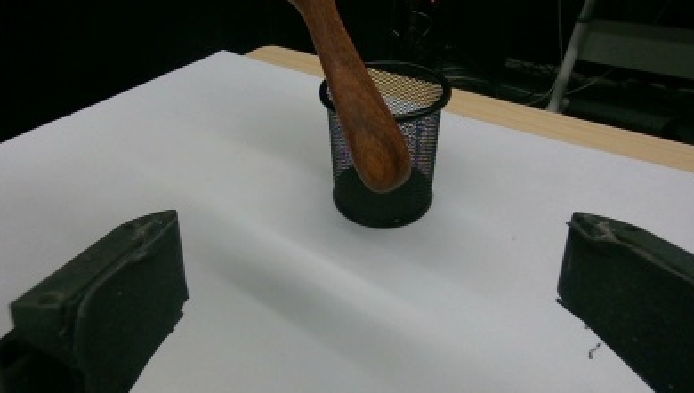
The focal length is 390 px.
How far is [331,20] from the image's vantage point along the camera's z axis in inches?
7.31

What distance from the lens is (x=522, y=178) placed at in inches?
13.25

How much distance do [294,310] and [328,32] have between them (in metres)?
0.166

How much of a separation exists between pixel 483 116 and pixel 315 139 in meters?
0.203

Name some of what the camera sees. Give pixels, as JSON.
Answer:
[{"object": "black mesh cup", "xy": [383, 208]}]

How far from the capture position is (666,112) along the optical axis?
5.305 ft

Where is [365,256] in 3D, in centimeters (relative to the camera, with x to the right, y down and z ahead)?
(1.3, 4.3, 27.8)

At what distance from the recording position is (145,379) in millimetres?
215

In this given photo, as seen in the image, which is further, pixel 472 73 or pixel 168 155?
pixel 472 73

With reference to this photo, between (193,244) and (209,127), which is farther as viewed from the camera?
(209,127)

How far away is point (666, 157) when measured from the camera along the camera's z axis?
1.266 feet

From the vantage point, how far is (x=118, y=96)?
0.493 metres

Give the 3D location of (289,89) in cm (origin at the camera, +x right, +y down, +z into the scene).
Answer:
(-7.3, -13.5, 48.8)

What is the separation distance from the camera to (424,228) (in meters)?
0.297

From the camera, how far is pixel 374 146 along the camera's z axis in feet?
0.616

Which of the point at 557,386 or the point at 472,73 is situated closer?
the point at 557,386

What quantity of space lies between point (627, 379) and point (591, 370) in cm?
1.6

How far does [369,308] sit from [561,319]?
116mm
